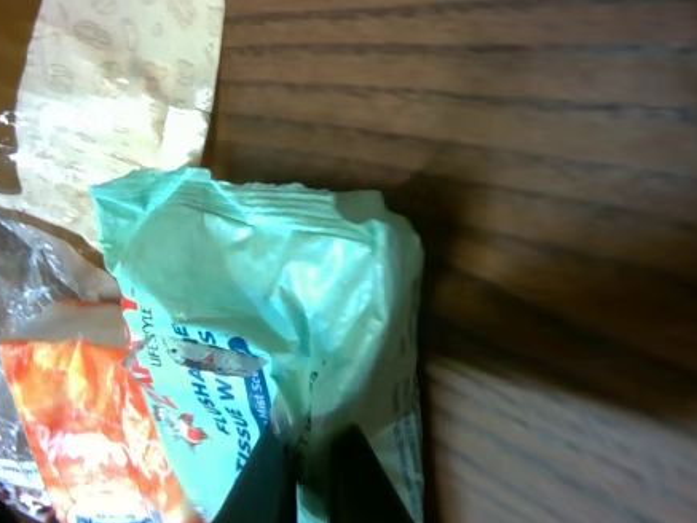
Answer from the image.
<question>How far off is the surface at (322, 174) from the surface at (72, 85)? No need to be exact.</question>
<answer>roughly 0.06 m</answer>
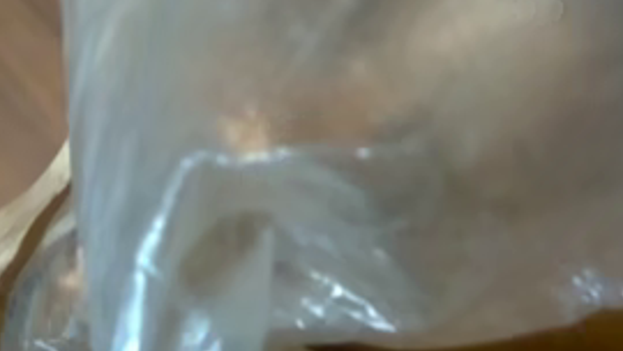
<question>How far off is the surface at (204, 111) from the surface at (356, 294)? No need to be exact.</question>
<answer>roughly 0.04 m</answer>
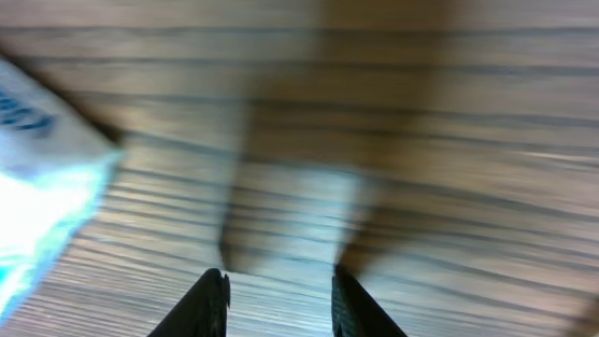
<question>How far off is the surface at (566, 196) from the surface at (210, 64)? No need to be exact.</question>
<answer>roughly 0.08 m</answer>
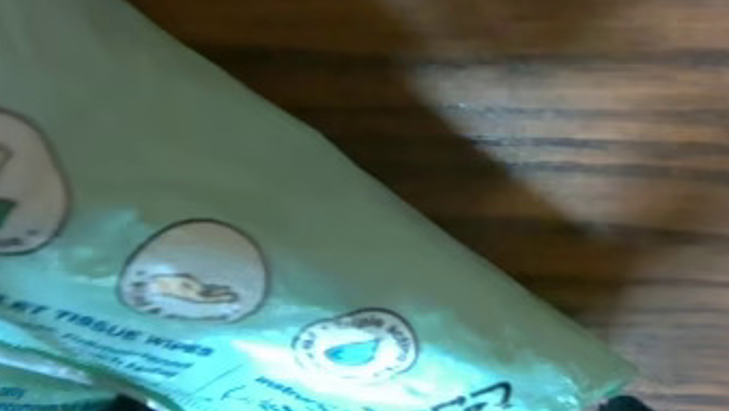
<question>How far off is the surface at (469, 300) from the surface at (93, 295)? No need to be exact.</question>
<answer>roughly 0.04 m</answer>
